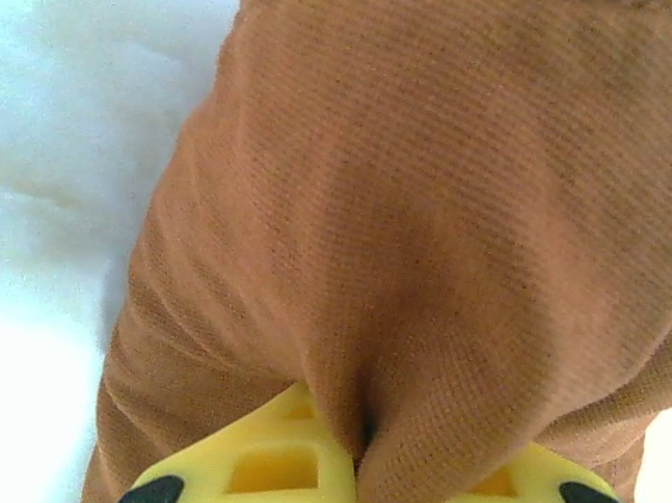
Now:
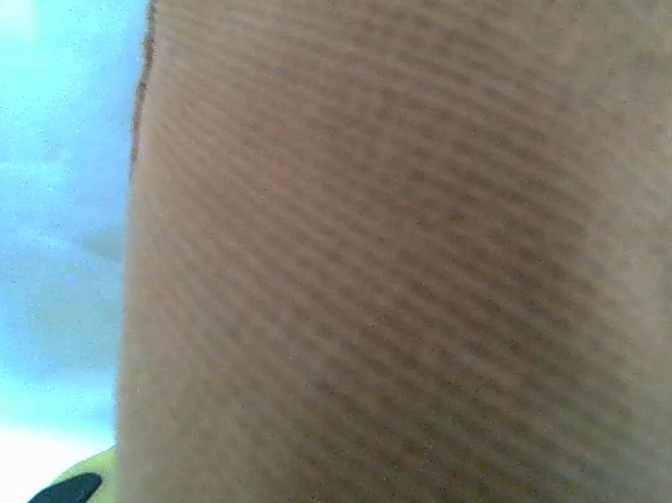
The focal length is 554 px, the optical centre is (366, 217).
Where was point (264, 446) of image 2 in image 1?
moved
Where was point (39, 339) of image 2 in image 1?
out of view
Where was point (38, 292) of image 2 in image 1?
out of view
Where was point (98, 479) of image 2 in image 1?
on the gripper
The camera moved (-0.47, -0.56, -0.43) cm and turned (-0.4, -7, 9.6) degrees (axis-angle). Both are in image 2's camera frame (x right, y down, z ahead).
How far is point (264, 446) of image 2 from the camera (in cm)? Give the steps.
Same point in image 1: it moved, so can't triangulate
Estimated depth: about 5.4 cm
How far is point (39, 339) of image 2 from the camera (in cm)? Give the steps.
Same point in image 1: out of view, so can't triangulate
Estimated depth: about 10.1 cm
